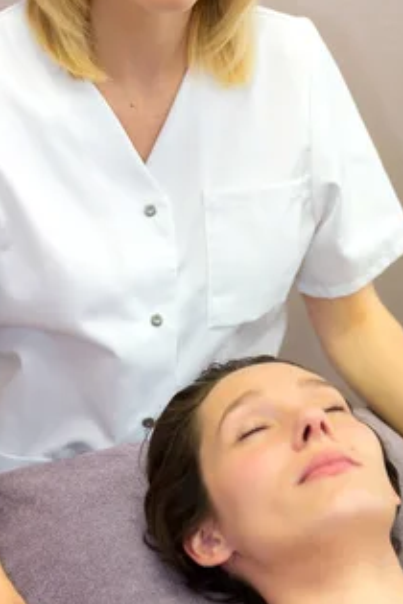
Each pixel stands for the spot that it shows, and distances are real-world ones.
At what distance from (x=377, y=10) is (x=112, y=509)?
903mm

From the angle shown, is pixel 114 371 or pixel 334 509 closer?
pixel 334 509

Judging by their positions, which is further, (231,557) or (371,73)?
(371,73)

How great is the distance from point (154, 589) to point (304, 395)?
25 cm

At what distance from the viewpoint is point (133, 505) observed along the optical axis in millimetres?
1537

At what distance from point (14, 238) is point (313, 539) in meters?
0.46

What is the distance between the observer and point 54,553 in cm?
150

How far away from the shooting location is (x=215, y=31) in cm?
160

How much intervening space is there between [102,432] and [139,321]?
16 centimetres

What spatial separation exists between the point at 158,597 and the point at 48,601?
4.5 inches

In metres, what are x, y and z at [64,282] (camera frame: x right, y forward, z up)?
(-0.15, 1.54, 0.02)

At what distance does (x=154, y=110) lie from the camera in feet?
5.23

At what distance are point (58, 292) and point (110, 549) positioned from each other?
281 mm

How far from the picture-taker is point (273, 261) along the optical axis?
1673 mm

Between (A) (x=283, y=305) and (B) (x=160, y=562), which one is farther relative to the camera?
(A) (x=283, y=305)

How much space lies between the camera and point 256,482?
54.8 inches

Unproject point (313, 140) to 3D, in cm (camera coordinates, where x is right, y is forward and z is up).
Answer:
(13, 167, 19)

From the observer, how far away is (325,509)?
4.41 feet

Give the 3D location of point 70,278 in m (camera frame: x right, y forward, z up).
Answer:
(-0.14, 1.54, 0.03)

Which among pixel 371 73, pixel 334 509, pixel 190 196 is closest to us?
pixel 334 509

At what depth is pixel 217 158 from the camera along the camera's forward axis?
5.32 feet

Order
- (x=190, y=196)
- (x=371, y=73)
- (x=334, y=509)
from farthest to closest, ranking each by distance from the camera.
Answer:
(x=371, y=73), (x=190, y=196), (x=334, y=509)

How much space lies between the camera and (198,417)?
59.2 inches
